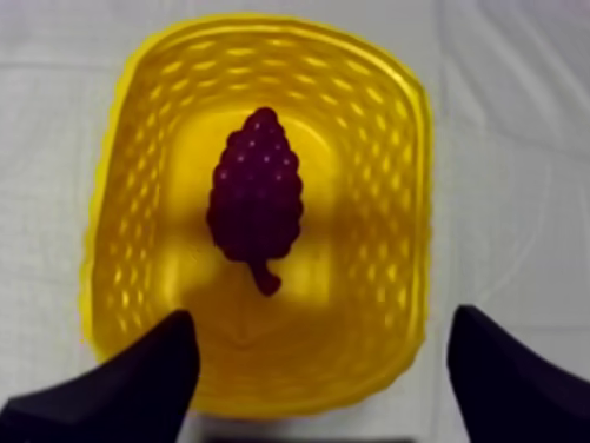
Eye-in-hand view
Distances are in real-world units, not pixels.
Point x=574, y=264 from point x=32, y=219, distance? No need to be exact. Spell it out.
eighteen inches

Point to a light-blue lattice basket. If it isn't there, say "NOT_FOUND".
NOT_FOUND

